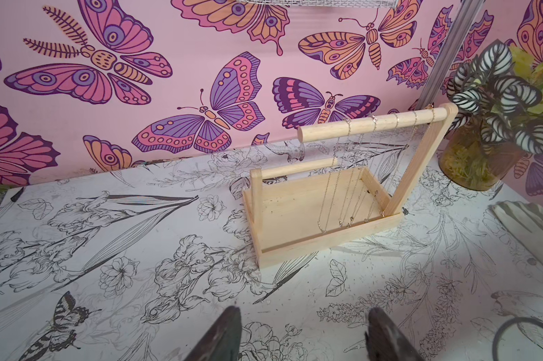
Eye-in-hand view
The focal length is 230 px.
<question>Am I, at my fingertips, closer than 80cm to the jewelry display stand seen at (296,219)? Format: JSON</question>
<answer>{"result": true}</answer>
